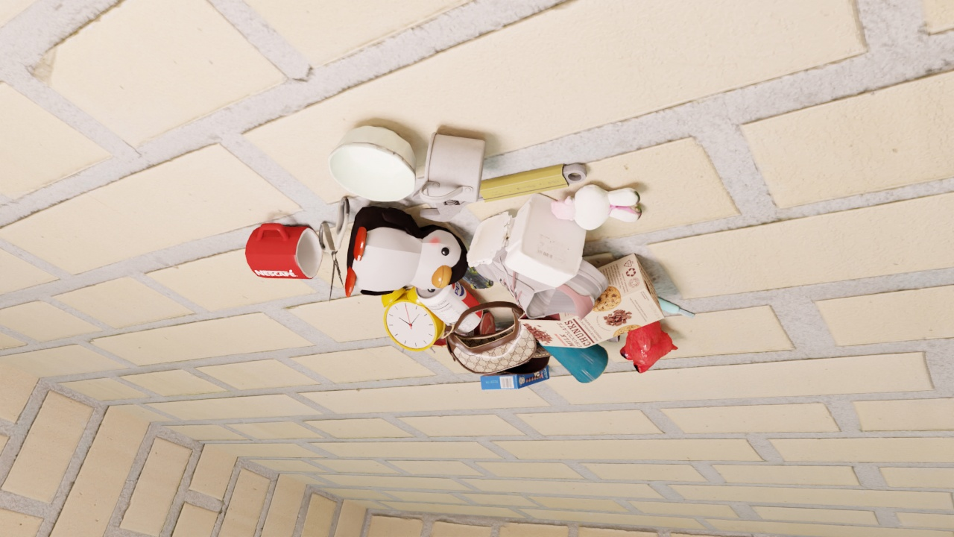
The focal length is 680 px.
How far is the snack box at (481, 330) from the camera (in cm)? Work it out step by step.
Opposite edges: (434, 342), (495, 326)
Real size ≈ 12.2 cm
Size in pixels = √((495 - 434)² + (342 - 326)²) = 63 px
Distance = focal length · real size / size in pixels = 680 · 12.2 / 63 = 131.7 cm
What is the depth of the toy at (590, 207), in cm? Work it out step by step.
Opposite edges: (552, 212), (639, 196)
Real size ≈ 12.1 cm
Size in pixels = √((639 - 552)² + (212 - 196)²) = 88 px
Distance = focal length · real size / size in pixels = 680 · 12.1 / 88 = 93.5 cm
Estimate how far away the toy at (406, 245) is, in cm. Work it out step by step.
Opposite edges: (347, 250), (467, 250)
Real size ≈ 18.7 cm
Size in pixels = 467 - 347 = 120 px
Distance = focal length · real size / size in pixels = 680 · 18.7 / 120 = 106.0 cm
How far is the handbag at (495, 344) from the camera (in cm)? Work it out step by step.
Opposite edges: (445, 340), (536, 340)
Real size ≈ 16.1 cm
Size in pixels = 536 - 445 = 91 px
Distance = focal length · real size / size in pixels = 680 · 16.1 / 91 = 120.3 cm
